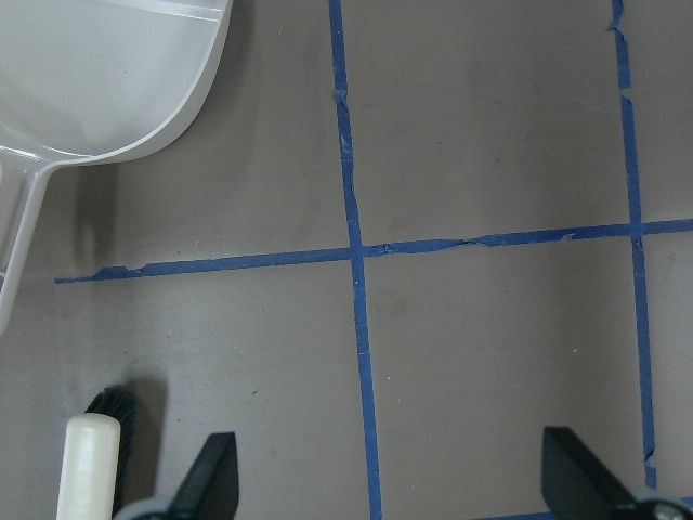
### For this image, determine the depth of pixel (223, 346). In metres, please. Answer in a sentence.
Relative to the camera, pixel (223, 346) sits at a depth of 0.415 metres.

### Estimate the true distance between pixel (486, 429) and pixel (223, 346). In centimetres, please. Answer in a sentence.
As the crow flies, pixel (486, 429) to pixel (223, 346) is 22.9 centimetres.

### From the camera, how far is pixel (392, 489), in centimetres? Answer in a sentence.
From the viewpoint of this photo, pixel (392, 489) is 42.0 centimetres away.

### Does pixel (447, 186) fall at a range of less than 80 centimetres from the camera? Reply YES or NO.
YES

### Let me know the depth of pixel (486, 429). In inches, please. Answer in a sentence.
The z-distance from the camera to pixel (486, 429) is 16.5 inches.

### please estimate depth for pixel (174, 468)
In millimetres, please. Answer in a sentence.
Measured from the camera, pixel (174, 468) is 416 millimetres away.

